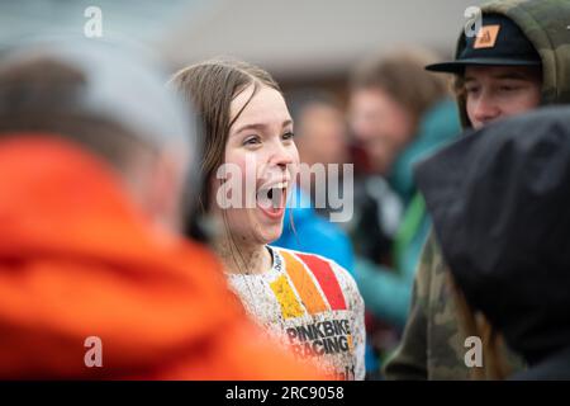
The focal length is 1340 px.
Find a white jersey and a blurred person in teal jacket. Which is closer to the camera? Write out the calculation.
White jersey: pixel (309, 310), depth ≈ 166.7 cm
Blurred person in teal jacket: pixel (393, 151), depth ≈ 277.7 cm
Comparison: 166.7 < 277.7
Closer: white jersey
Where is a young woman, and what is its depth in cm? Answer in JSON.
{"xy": [259, 216], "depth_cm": 164.0}
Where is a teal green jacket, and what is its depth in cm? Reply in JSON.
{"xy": [413, 223], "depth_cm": 245.1}
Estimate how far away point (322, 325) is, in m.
1.669
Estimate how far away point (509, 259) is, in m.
1.422
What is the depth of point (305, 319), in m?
1.655
